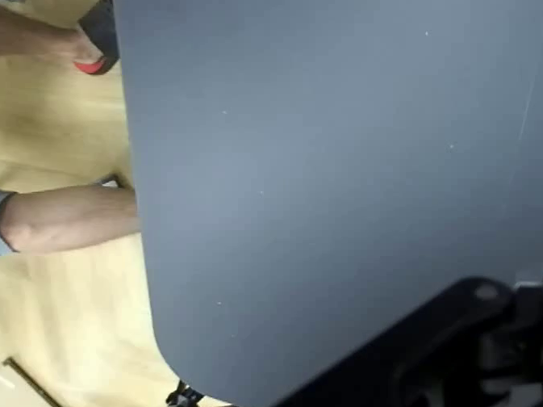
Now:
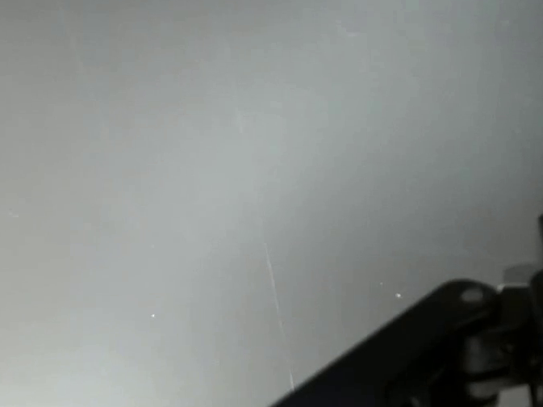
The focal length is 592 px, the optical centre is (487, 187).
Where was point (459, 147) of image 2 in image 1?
out of view
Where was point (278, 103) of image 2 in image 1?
out of view
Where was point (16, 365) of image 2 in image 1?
[261, 98]
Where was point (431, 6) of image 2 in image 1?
out of view
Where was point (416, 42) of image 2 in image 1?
out of view
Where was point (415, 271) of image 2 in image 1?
out of view
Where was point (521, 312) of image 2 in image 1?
on the gripper
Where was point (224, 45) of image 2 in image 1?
out of view
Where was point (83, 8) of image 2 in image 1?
out of view
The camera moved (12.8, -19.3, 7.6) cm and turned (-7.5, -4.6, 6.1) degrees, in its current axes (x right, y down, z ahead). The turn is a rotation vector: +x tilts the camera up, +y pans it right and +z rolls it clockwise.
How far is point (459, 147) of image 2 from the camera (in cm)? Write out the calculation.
Same point in image 1: out of view, so can't triangulate
Depth ~ 17.2 cm
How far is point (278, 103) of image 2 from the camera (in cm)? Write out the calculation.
Same point in image 1: out of view, so can't triangulate
Depth ~ 18.2 cm
